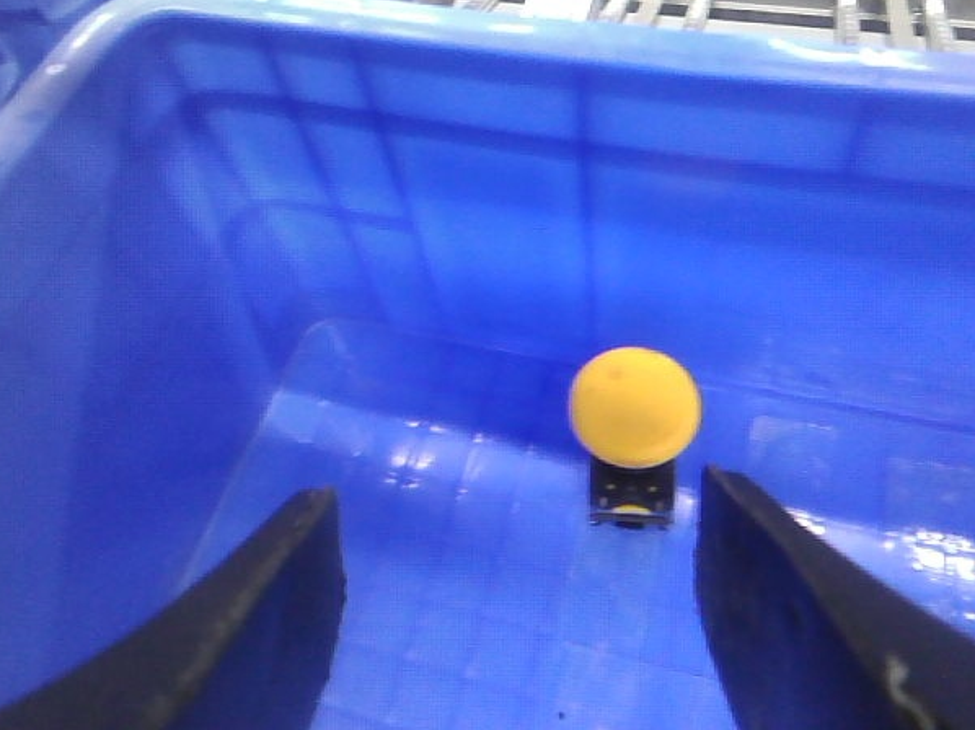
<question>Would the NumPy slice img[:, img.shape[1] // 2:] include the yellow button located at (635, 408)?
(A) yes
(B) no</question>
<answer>A</answer>
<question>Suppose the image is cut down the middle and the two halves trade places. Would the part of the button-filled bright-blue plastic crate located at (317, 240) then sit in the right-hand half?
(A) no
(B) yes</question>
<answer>B</answer>
